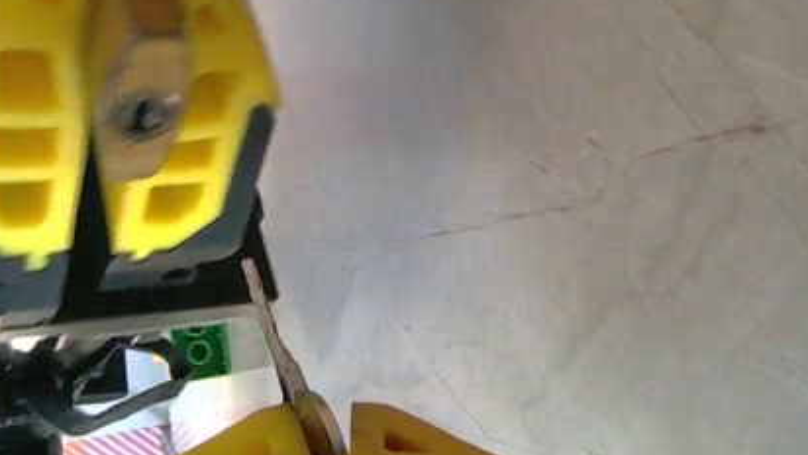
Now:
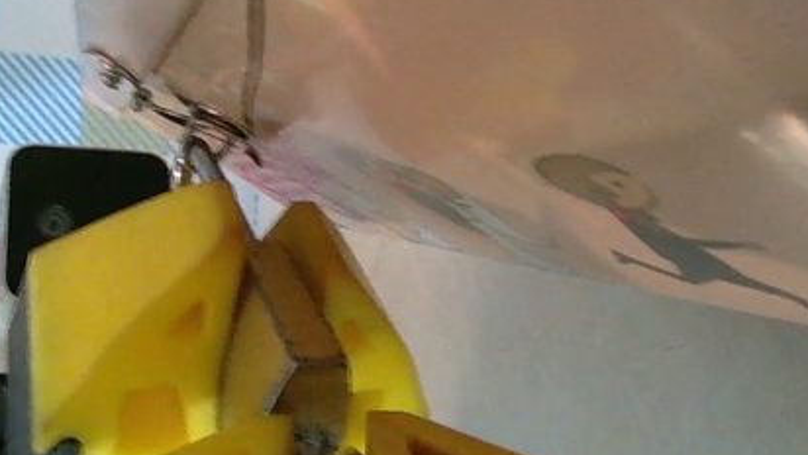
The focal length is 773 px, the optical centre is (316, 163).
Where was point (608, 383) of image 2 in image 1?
[360, 96]
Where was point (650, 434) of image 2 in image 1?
[386, 130]
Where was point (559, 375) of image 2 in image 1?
[332, 103]
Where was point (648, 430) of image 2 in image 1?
[385, 127]
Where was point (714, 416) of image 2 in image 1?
[421, 95]
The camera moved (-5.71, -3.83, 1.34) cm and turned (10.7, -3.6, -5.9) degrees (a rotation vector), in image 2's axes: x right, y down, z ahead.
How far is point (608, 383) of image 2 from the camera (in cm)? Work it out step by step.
Match in image 1: (360, 96)
Lens distortion: small
With the camera's turn undone = (360, 96) rotated by (-10.7, 3.6, 5.9) degrees = (408, 248)
Shift in x = 408 − 608 = -200 px
Pixels from centre = 408 − 316 = 92 px
Depth = (focal length × move right − pixels from centre × move ahead) / shift = (773 × (-5.71) − 92 × 1.34) / (-200) = (-4413.83 − 123.28) / (-200) = -4537.11 / (-200) = 22.7 cm
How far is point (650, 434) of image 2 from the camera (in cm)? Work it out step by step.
Match in image 1: (386, 130)
Lens distortion: small
With the camera's turn undone = (386, 130) rotated by (-10.7, 3.6, 5.9) degrees = (432, 285)
Shift in x = 432 − 650 = -218 px
Pixels from centre = 432 − 316 = 116 px
Depth = (focal length × move right − pixels from centre × move ahead) / shift = (773 × (-5.71) − 116 × 1.34) / (-218) = (-4413.83 − 155.44) / (-218) = -4569.27 / (-218) = 21.0 cm
